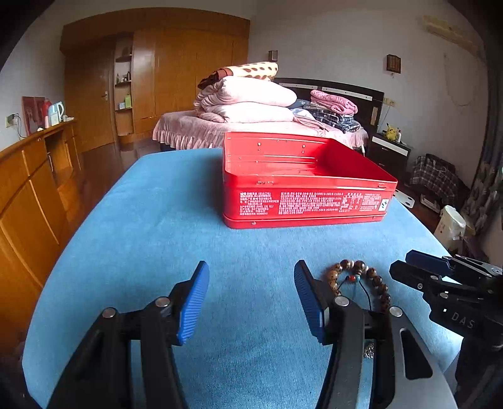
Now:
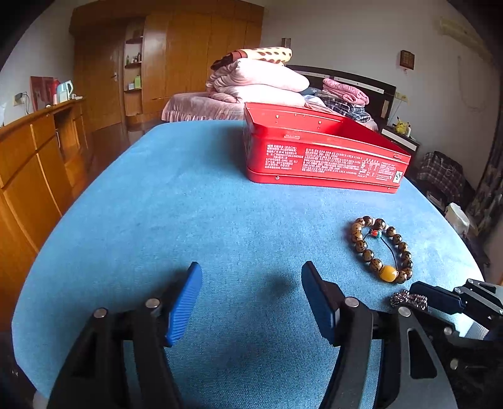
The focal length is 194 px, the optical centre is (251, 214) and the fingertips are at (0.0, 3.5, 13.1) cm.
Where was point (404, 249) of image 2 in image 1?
[384, 292]
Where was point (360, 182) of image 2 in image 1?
[342, 216]
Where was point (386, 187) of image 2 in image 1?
[371, 217]
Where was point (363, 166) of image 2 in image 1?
[345, 201]
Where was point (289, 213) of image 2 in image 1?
[263, 263]
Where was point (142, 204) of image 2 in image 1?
[124, 257]
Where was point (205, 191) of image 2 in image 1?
[182, 242]
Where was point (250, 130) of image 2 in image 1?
[223, 176]
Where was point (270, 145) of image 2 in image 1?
[243, 193]
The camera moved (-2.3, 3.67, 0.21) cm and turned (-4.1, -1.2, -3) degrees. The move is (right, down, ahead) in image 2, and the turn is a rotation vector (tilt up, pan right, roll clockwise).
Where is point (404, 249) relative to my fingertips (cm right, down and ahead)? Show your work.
Same point in image 1: (384, 292)
Lens distortion: too large to triangulate
Estimated depth ≈ 14.4 cm
Right of the camera ≈ 15.1 cm
Down from the camera ≈ 3.5 cm
Offset = (right, down, depth) − fingertips = (15.1, 3.5, 14.4) − (0.0, 3.5, 13.1) = (15.1, 0.0, 1.3) cm
Is that point where the fingertips would close? no
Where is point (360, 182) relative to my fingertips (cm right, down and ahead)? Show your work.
Same point in image 1: (342, 216)
Lens distortion: too large to triangulate
Estimated depth ≈ 22.8 cm
Right of the camera ≈ 14.5 cm
Down from the camera ≈ -4.3 cm
Offset = (right, down, depth) − fingertips = (14.5, -4.3, 22.8) − (0.0, 3.5, 13.1) = (14.5, -7.8, 9.7) cm
Is that point where the fingertips would close? no
